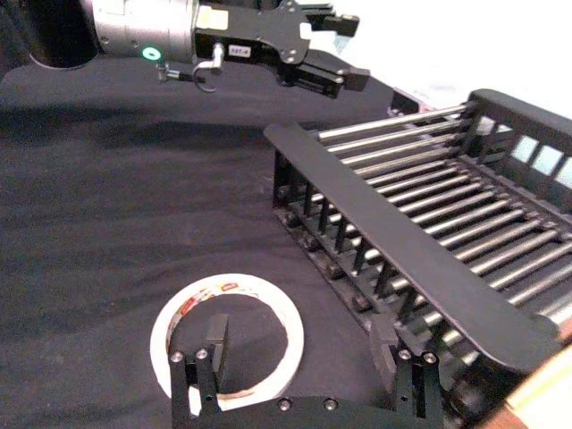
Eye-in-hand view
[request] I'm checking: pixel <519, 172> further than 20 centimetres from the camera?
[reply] Yes
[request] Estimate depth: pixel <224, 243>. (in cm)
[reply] About 29.2 centimetres
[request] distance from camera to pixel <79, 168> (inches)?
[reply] About 14.5 inches
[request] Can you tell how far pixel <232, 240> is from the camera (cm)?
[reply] About 29.4 centimetres
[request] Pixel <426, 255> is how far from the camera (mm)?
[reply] About 165 millimetres
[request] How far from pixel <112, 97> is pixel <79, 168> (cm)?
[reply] About 20.7 centimetres
